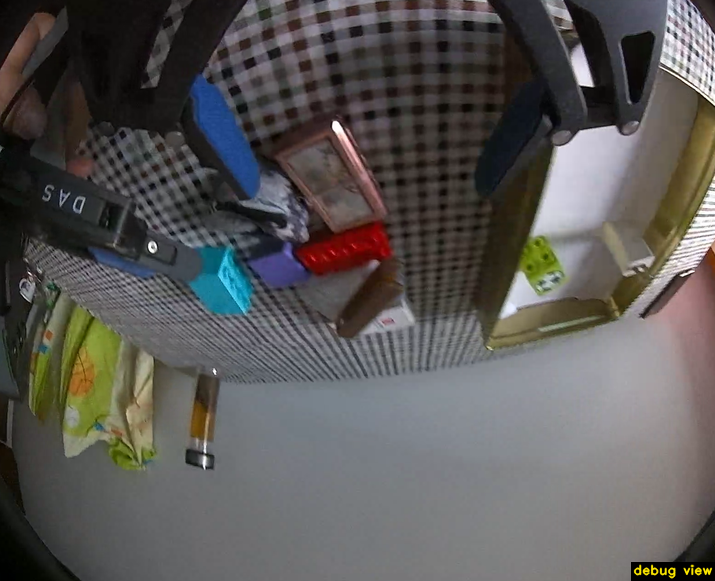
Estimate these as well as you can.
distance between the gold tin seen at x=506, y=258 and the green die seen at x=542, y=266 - 4.6 cm
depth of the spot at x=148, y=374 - 54.7 cm
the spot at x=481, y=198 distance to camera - 17.3 cm
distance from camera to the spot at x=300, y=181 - 14.7 cm
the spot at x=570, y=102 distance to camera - 4.3 cm
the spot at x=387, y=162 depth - 15.4 cm
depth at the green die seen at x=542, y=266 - 18.4 cm
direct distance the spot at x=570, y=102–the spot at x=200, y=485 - 77.2 cm
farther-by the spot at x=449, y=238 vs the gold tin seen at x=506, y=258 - 3.7 cm
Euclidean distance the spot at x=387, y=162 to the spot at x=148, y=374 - 74.0 cm
